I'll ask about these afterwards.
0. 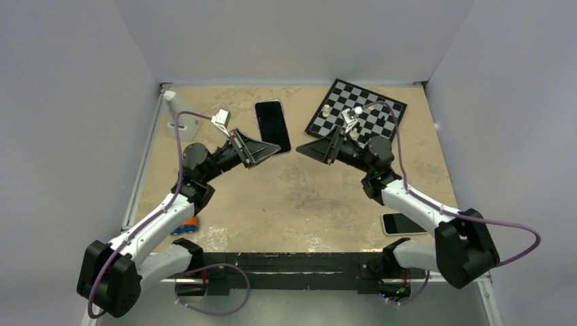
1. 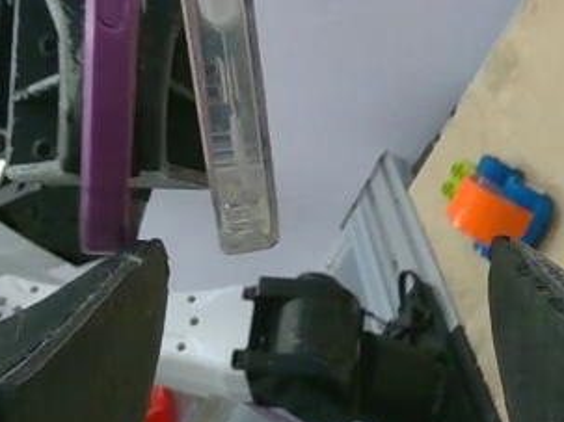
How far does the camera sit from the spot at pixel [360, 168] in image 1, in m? The depth of the spot at pixel [360, 168] in image 1 is 0.843 m.
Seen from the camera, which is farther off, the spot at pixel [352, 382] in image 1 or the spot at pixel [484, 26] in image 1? When the spot at pixel [352, 382] in image 1 and the spot at pixel [484, 26] in image 1 are compared by camera distance, the farther is the spot at pixel [484, 26] in image 1.
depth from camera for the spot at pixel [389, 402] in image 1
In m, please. The distance from the camera to the spot at pixel [389, 402] in image 1 is 0.550 m.
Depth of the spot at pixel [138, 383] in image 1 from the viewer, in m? Relative to the camera, the spot at pixel [138, 383] in image 1 sits at a depth of 0.128 m.
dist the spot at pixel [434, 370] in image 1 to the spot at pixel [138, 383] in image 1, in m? Between the spot at pixel [434, 370] in image 1 and the spot at pixel [138, 383] in image 1, the distance is 0.459 m.
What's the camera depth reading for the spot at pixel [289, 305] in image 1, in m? The distance from the camera to the spot at pixel [289, 305] in image 1 is 0.531 m.
